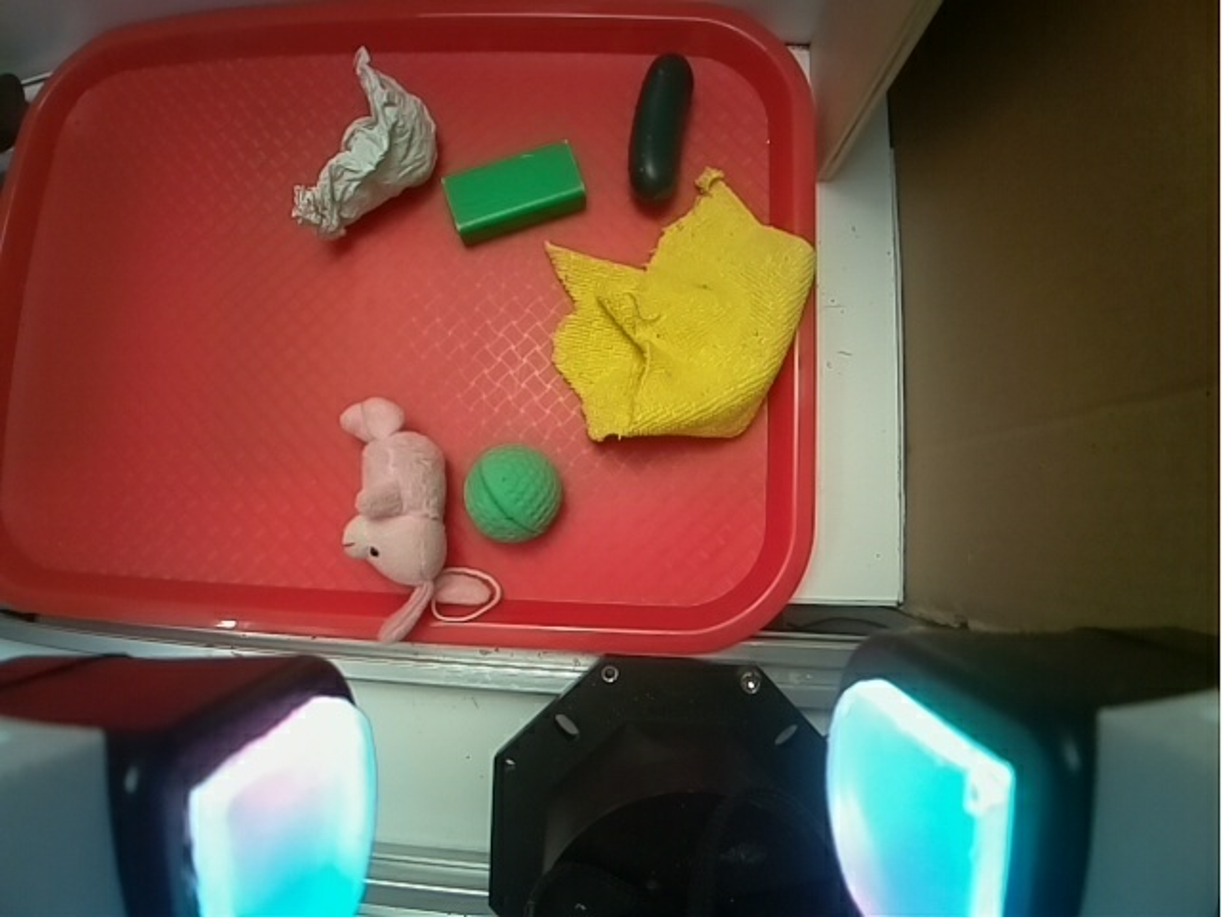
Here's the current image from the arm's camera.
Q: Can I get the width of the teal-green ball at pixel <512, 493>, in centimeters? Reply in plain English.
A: A grasp on the teal-green ball at pixel <512, 493> requires a jaw opening of about 3.8 cm.
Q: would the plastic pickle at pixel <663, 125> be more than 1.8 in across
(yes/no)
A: No.
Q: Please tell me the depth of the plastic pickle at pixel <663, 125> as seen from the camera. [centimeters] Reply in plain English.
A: The plastic pickle at pixel <663, 125> is at a depth of 25.8 cm.
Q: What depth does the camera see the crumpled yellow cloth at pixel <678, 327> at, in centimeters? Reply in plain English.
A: From the lens, the crumpled yellow cloth at pixel <678, 327> is about 25.3 cm away.
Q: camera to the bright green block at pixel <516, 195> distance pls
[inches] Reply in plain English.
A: The z-distance from the camera to the bright green block at pixel <516, 195> is 10.4 in.
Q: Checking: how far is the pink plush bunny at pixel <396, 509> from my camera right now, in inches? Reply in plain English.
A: In this image, the depth of the pink plush bunny at pixel <396, 509> is roughly 9.5 in.
